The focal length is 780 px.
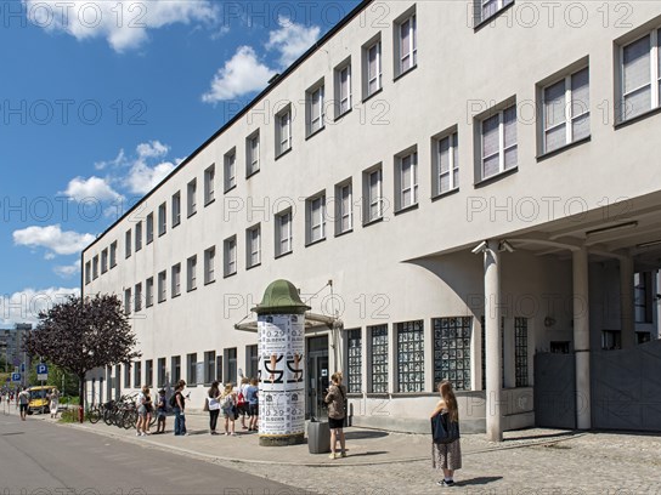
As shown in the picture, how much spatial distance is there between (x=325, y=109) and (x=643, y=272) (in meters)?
12.1

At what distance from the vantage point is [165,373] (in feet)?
137

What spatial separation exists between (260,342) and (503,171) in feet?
23.4

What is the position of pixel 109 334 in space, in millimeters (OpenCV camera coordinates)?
(-10773, 4245, 38235)

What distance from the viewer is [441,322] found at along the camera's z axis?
20.3 m

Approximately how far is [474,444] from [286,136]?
1537 cm

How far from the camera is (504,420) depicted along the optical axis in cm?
1961

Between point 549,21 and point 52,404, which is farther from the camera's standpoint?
point 52,404

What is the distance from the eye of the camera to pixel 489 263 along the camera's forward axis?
18.1 meters

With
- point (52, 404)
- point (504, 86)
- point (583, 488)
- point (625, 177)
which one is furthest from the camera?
point (52, 404)

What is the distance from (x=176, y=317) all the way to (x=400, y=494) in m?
30.0

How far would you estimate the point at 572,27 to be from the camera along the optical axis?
52.2 feet

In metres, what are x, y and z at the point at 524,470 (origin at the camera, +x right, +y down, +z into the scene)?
(3.40, 3.92, 13.63)

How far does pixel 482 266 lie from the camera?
20.3 metres

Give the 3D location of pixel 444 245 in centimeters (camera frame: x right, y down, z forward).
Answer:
(284, -5, 1944)

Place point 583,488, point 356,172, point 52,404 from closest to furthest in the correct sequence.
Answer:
point 583,488, point 356,172, point 52,404

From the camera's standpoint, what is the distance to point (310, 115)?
2723cm

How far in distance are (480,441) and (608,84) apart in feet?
27.5

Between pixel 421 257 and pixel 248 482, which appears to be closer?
pixel 248 482

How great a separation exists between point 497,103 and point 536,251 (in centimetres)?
475

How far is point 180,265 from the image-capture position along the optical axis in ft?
133

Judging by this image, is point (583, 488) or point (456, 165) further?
point (456, 165)

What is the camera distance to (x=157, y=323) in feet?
144
